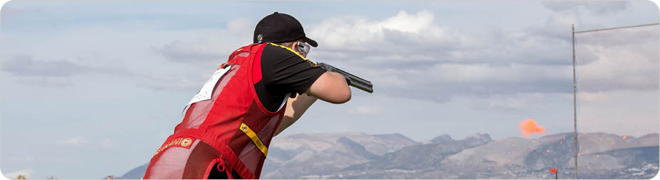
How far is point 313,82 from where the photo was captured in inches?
215

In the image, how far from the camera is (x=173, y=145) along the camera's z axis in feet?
18.3

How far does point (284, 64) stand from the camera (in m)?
5.48

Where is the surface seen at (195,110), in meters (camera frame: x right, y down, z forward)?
(-1.01, 0.15, 5.68)

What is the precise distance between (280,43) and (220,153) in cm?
101

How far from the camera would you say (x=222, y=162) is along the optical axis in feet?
17.9

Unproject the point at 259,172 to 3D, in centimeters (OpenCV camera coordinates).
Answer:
(-54, 63, 584)

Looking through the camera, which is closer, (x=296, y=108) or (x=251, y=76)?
(x=251, y=76)

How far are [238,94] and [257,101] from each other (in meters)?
0.14

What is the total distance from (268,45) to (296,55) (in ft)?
0.77

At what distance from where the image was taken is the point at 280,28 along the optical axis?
5887 millimetres

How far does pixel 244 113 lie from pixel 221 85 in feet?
1.02

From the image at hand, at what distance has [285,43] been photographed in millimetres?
5898

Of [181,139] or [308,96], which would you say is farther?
[308,96]

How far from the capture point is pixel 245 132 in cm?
555

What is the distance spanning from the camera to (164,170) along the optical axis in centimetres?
552

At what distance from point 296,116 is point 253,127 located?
1.17 m

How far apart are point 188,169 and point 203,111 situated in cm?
46

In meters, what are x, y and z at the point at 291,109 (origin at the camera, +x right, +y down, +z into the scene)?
(-0.34, 0.17, 6.69)

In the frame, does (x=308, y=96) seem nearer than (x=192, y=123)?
No

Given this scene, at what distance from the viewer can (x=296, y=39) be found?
592 centimetres
